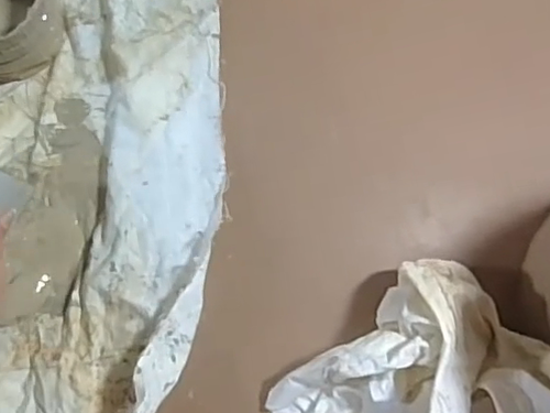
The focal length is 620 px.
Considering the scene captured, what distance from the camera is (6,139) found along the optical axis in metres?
0.445

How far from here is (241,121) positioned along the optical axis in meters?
0.462

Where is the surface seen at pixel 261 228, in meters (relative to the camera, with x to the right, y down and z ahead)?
(-0.013, 0.014, 0.446)

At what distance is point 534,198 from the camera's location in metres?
0.481

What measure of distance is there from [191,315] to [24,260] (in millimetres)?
133

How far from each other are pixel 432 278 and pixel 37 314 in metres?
0.265

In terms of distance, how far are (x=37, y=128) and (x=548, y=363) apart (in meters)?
0.369

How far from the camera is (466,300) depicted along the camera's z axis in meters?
0.386

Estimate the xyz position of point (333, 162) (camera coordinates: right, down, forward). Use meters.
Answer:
(0.041, -0.035, 0.480)

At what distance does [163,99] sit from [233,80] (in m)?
0.056

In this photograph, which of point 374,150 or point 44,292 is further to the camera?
point 374,150

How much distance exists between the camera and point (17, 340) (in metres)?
0.422

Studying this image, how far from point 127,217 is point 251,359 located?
12.9 centimetres

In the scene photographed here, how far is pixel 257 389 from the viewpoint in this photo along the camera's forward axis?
426 mm

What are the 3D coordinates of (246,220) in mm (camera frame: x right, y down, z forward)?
(-23, 9, 443)

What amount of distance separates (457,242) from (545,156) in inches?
3.71

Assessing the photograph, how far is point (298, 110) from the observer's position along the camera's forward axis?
0.484m

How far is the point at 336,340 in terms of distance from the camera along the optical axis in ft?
1.439

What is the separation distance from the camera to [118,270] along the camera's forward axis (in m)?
0.422
